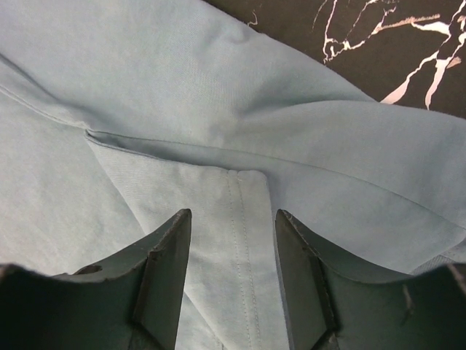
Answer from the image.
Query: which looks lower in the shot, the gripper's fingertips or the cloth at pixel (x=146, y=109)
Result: The gripper's fingertips
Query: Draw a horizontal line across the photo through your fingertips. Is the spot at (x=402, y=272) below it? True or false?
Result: True
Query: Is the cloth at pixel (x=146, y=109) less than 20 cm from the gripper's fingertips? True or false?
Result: True
